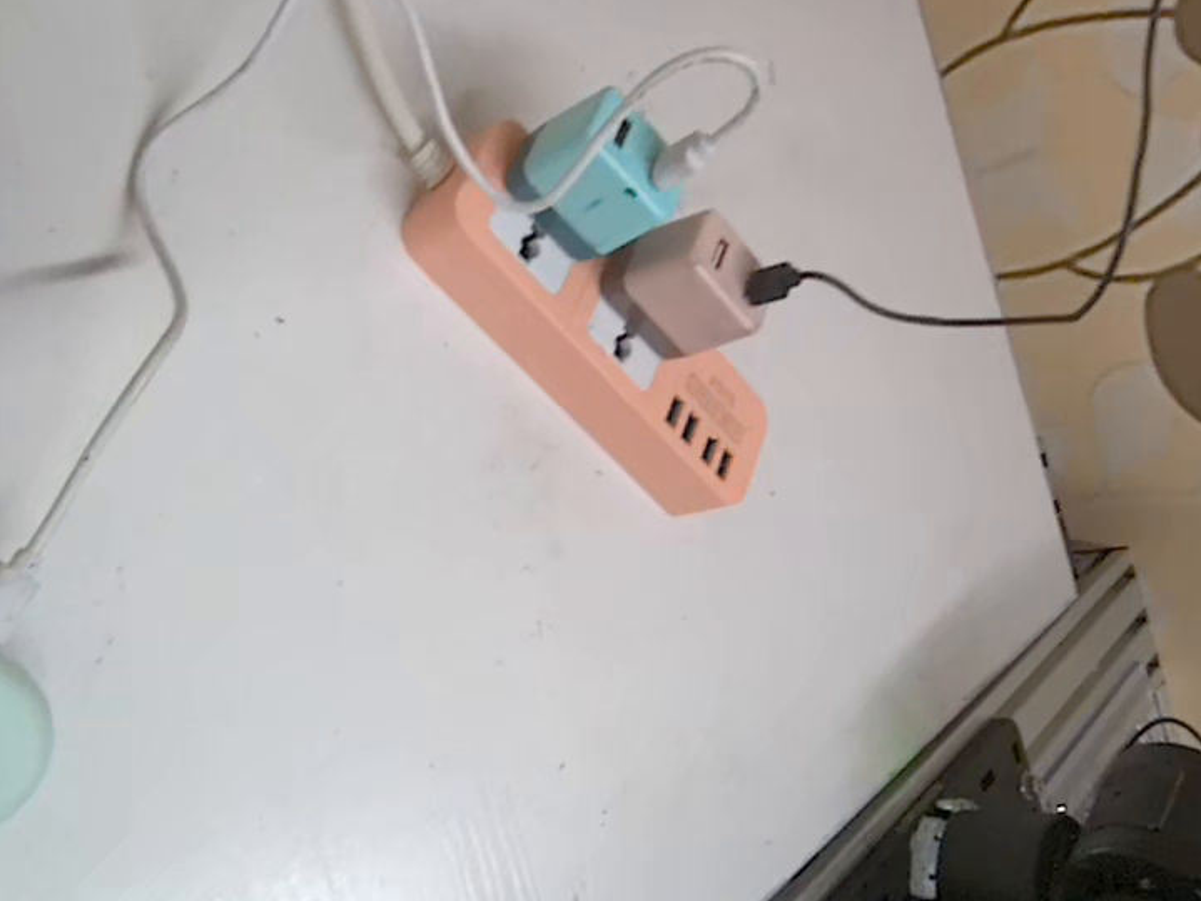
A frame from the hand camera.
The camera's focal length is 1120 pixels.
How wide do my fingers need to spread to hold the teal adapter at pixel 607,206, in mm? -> 43 mm
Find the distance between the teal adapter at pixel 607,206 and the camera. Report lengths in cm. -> 36 cm
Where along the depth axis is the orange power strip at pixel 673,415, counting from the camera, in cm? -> 42 cm
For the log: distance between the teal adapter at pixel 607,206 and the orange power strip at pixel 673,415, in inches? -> 3 in
